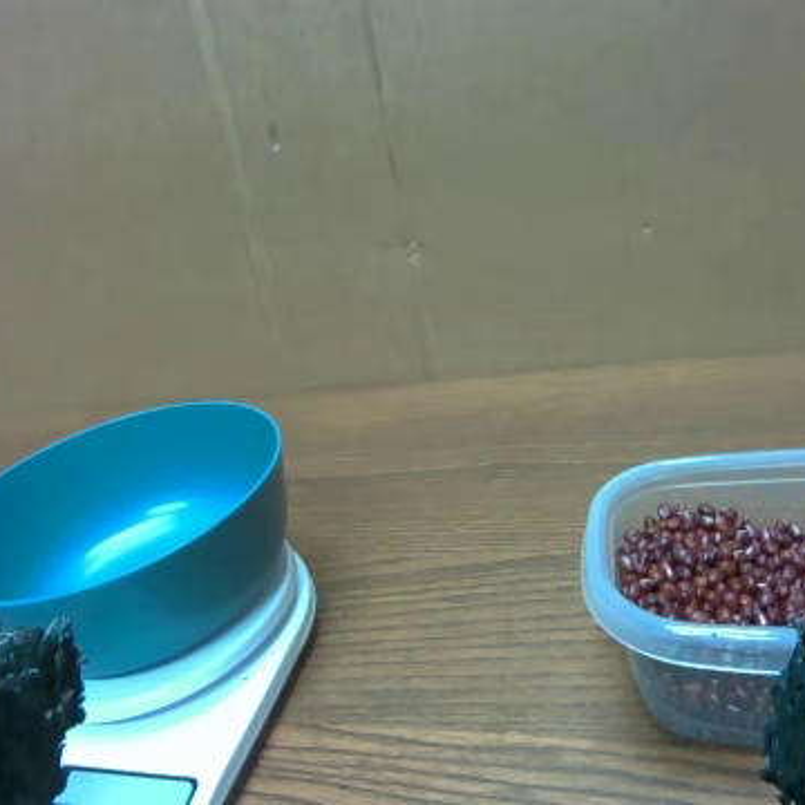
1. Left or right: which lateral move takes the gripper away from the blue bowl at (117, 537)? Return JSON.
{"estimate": "right"}
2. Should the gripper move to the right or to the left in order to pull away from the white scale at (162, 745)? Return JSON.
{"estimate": "right"}
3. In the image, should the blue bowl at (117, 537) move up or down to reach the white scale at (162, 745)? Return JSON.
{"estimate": "down"}
